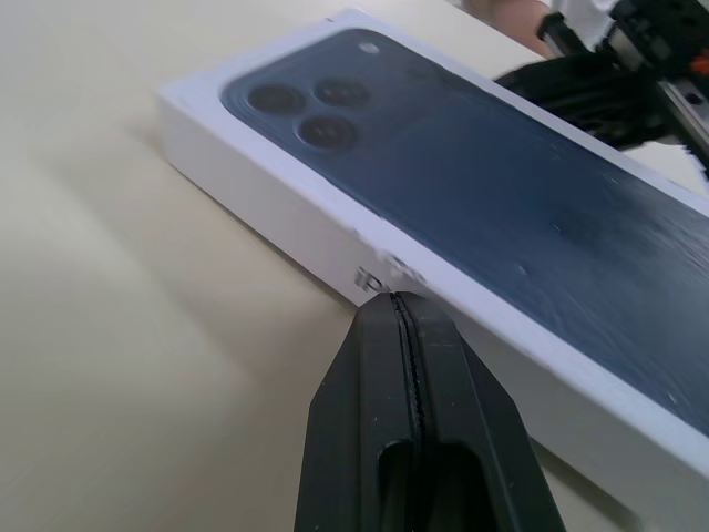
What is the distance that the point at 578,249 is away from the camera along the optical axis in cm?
10.9

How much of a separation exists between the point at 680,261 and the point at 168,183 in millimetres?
152

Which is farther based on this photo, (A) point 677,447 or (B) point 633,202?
(B) point 633,202

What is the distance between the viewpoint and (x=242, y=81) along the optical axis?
0.12 metres

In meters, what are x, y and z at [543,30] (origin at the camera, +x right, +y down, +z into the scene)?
(0.091, -0.115, 0.208)

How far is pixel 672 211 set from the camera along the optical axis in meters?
0.13

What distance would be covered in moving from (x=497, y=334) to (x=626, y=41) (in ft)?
0.49

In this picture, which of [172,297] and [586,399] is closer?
[586,399]

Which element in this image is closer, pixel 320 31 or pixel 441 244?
pixel 441 244

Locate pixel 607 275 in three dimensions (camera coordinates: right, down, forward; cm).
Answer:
(6.1, 0.2, 10.5)

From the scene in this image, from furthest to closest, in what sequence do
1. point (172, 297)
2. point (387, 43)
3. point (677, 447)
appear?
point (387, 43) > point (172, 297) > point (677, 447)

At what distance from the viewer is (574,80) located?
0.17 m

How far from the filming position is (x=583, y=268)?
0.343 ft

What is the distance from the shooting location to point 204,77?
12.2 centimetres

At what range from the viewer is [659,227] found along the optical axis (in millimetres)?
125

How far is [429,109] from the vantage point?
0.14m

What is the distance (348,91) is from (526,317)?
0.281 feet

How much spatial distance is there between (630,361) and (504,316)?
0.092 ft

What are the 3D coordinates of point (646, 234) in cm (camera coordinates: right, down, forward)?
(8.1, -1.0, 12.1)

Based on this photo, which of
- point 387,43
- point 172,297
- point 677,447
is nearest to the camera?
point 677,447

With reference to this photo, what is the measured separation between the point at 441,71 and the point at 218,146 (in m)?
0.09

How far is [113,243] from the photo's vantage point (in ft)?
0.40

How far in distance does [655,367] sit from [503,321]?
0.03m
